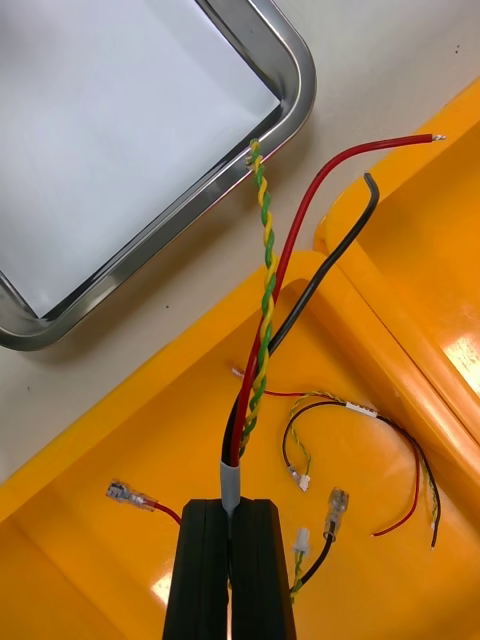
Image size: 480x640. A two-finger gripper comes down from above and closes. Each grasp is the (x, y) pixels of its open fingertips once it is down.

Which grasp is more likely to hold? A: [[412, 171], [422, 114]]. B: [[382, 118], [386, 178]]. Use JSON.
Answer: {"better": "A", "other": "slips"}

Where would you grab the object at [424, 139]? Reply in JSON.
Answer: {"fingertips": [[418, 114], [419, 170]]}

